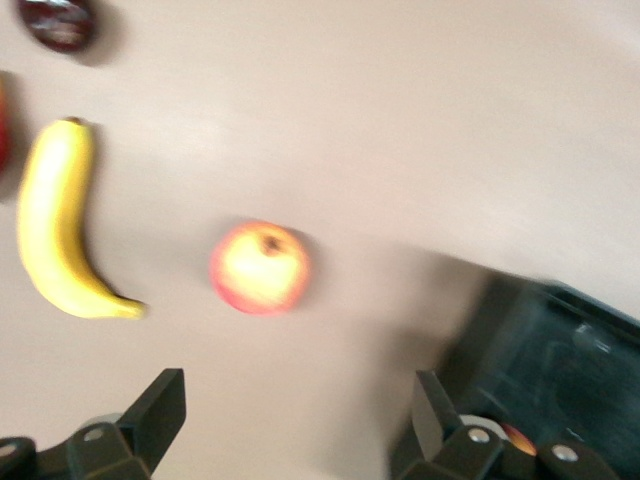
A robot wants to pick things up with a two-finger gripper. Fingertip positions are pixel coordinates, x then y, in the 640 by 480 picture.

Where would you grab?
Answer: [[229, 226], [297, 309]]

